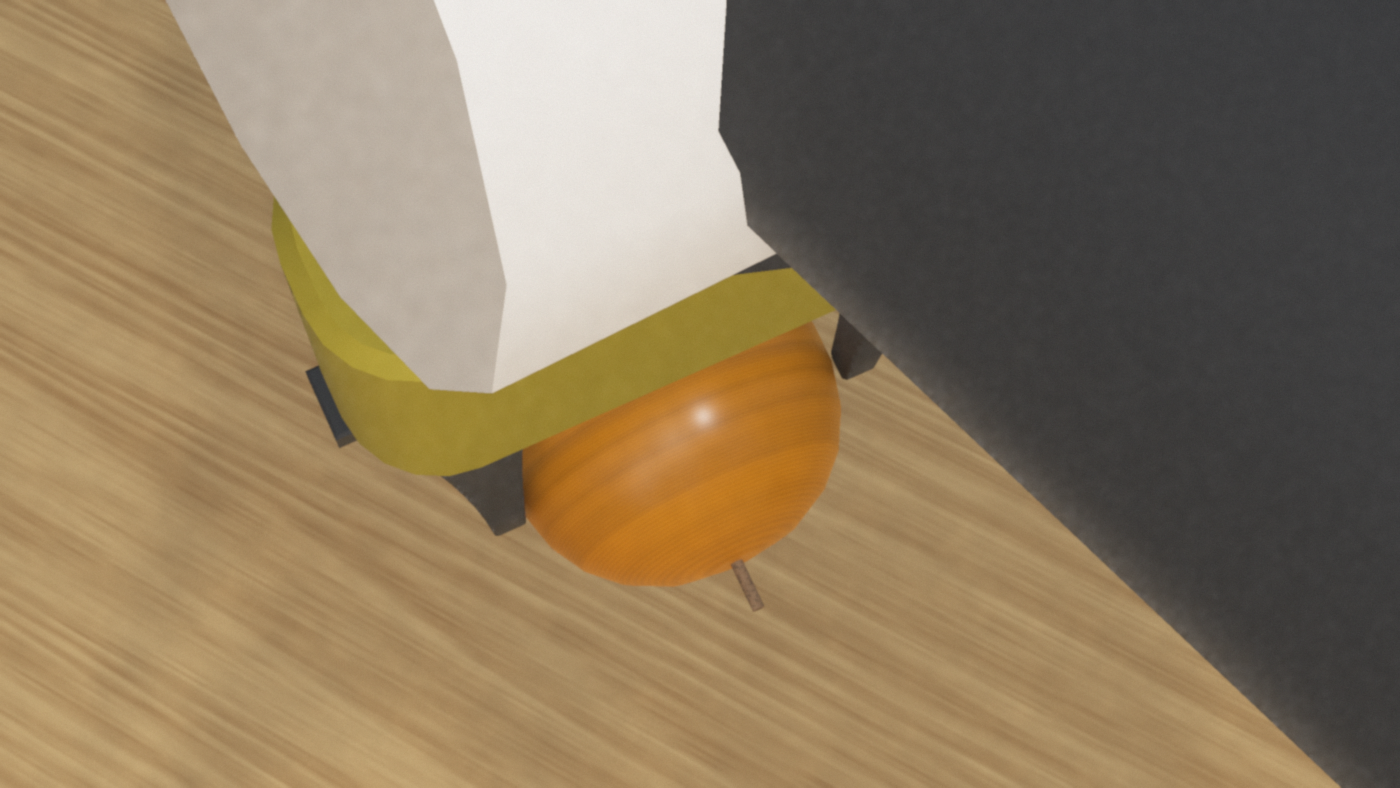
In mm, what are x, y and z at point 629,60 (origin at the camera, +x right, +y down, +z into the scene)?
(-5, -25, 211)

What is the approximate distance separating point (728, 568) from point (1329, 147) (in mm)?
379

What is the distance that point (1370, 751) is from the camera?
18.5 centimetres

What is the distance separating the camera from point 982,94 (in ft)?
0.64

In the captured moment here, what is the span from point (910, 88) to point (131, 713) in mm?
530

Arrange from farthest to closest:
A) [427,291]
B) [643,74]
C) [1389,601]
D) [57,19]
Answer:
[57,19] > [427,291] > [643,74] > [1389,601]

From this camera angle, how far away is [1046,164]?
19.0 cm

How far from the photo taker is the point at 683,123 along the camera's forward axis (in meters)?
0.22

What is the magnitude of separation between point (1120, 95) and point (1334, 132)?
0.02m

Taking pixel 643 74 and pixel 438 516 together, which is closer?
pixel 643 74

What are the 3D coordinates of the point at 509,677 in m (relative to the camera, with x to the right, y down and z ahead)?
(-0.047, 0.071, 0.700)

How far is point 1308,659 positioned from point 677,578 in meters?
0.36

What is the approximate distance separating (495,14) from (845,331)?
0.33 m

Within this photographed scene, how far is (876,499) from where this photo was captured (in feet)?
2.39

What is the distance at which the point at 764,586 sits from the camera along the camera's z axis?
28.13 inches

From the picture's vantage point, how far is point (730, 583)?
2.345 feet

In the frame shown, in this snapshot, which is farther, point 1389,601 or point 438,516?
point 438,516

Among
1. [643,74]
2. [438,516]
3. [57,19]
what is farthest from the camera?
[57,19]

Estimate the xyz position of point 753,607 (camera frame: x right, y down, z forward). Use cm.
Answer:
(1.0, 4.1, 54.3)

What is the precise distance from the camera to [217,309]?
76.3 cm

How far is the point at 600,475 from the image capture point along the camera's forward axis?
524mm

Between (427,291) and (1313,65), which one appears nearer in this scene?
(1313,65)

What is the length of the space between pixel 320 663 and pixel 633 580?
0.18 meters
